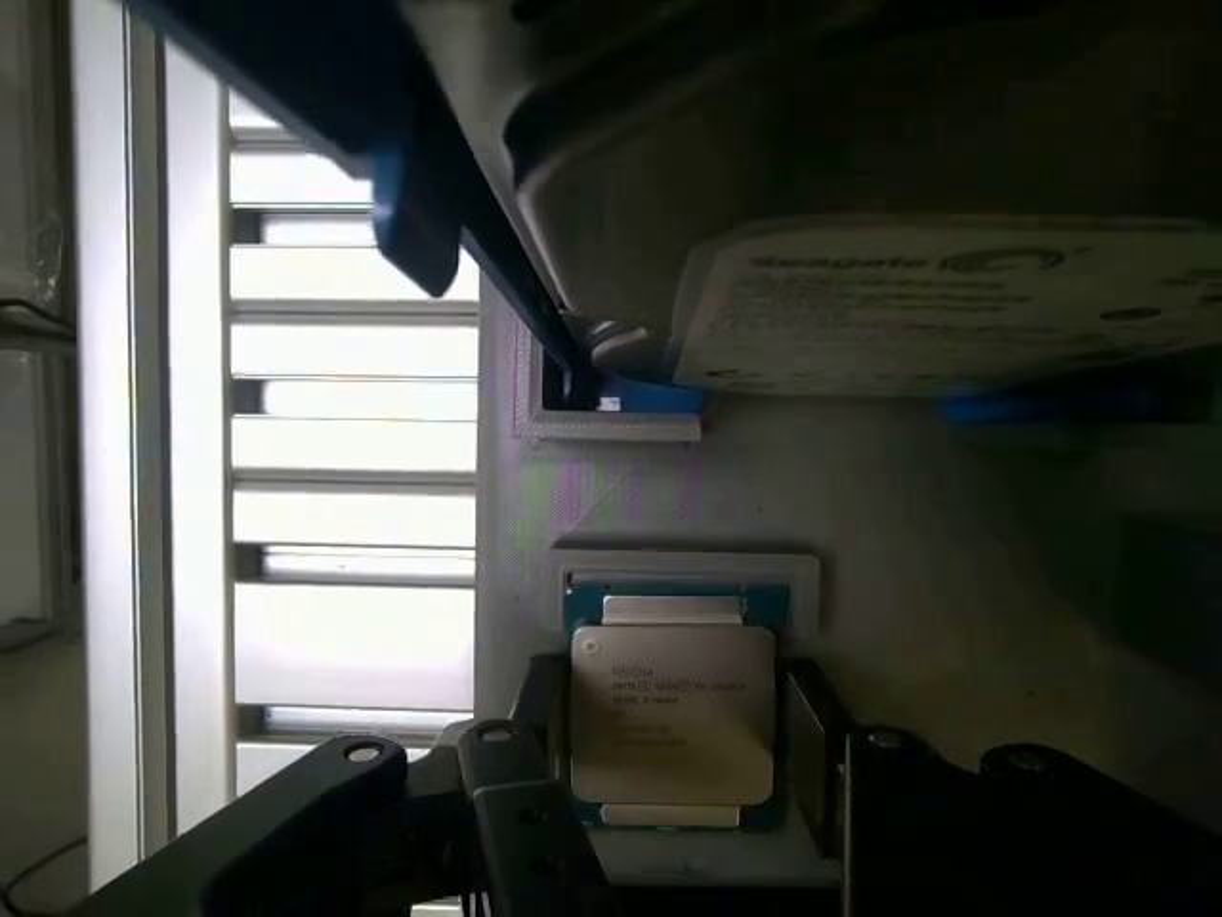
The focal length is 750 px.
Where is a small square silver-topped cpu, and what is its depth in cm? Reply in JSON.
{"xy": [673, 702], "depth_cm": 14.4}
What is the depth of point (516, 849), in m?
0.076
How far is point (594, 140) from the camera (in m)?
0.038
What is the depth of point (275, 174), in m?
0.177
